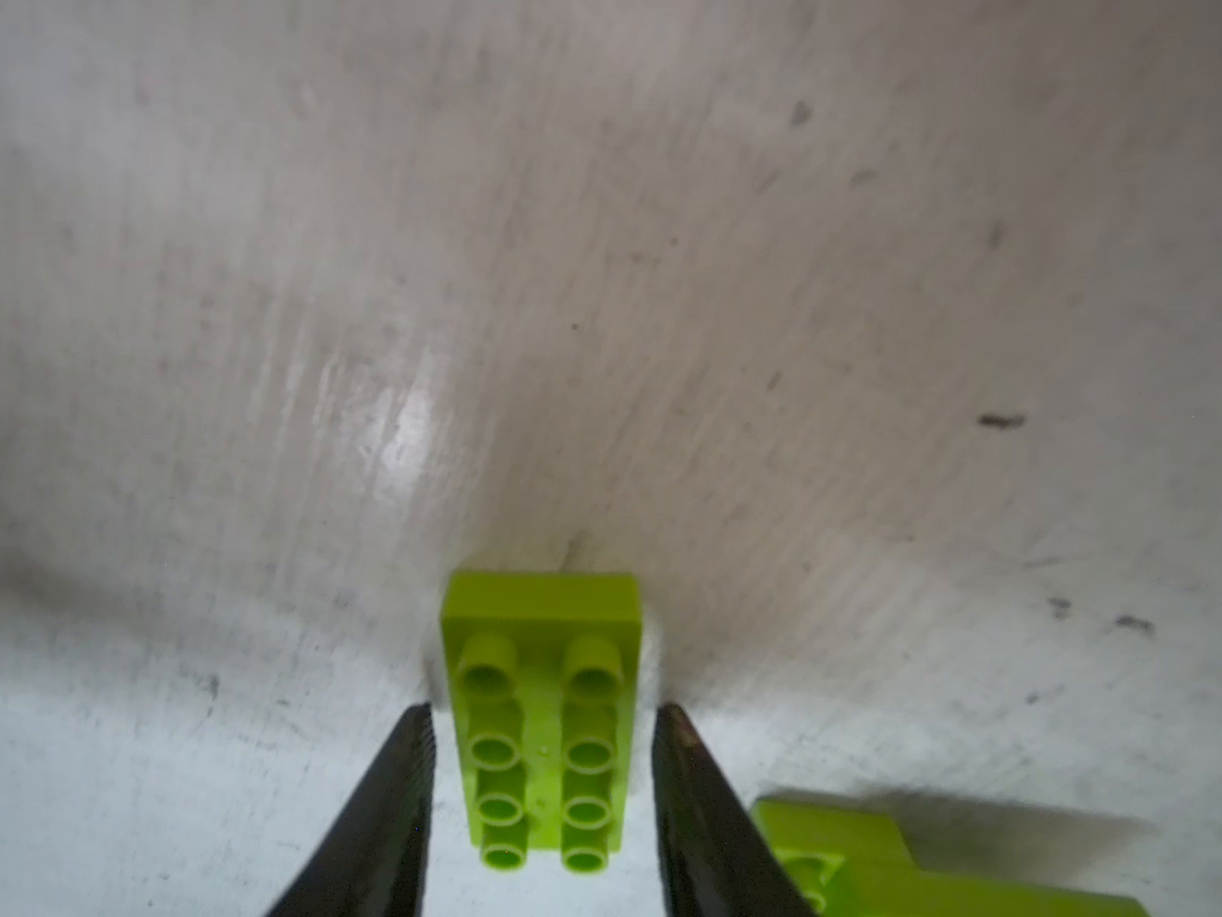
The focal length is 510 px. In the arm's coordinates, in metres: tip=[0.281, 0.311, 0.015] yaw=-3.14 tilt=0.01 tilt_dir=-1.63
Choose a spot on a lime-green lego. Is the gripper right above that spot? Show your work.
Lime-green lego: pixel (541, 635)
Where the gripper would land: (549, 741)
Error right in the image ≈ -0.002 m
Error up in the image ≈ 0.027 m
Image right, in the arm's axes = (cos(yaw), sin(yaw)) = (cos(-3.14), sin(-3.14)) = (-1.000, -0.002)
Image up, in the arm's axes = (-sin(yaw), cos(yaw)) = (0.002, -1.000)
Move = error right × image right + error up × image up = -0.002 × (-1.000, -0.002) + 0.027 × (0.002, -1.000) = (0.002, -0.027) m
Goal = tip + move = (0.281, 0.311) + (0.002, -0.027) = (0.283, 0.284) m
Length of the move = √(0.002² + (-0.027)²) = 0.027 m
Lined up (within 0.02 m)? 0.027 ≥ 0.02, so no
